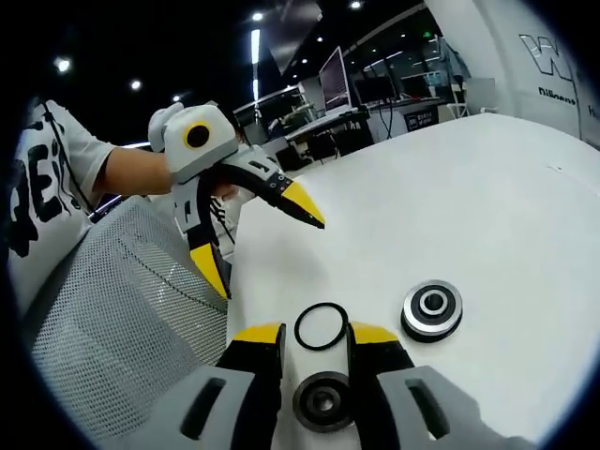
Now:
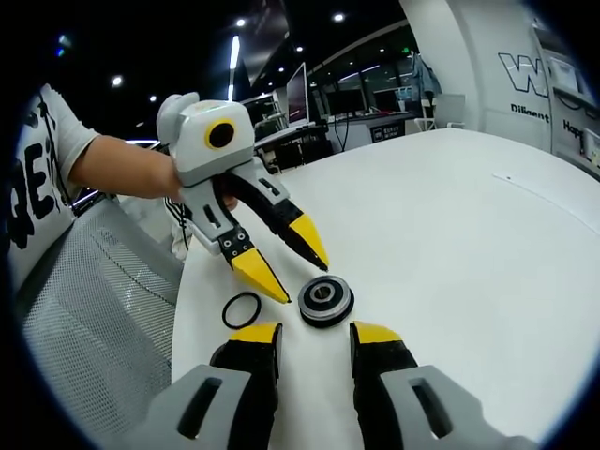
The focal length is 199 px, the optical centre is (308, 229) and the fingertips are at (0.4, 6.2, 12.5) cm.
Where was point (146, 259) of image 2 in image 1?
[178, 257]
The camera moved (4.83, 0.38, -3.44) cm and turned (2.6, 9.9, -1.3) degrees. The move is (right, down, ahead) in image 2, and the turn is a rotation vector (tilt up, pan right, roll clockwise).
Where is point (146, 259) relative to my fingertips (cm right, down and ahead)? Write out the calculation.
Same point in image 1: (178, 257)
Lens distortion: too large to triangulate
Estimated depth ≈ 22.3 cm
Right of the camera ≈ -24.3 cm
Down from the camera ≈ 4.4 cm
From the fingertips = (right, down, depth) - fingertips = (-24.3, 4.4, 22.3) - (0.4, 6.2, 12.5) = (-24.7, -1.8, 9.8) cm
Between the fingers? no
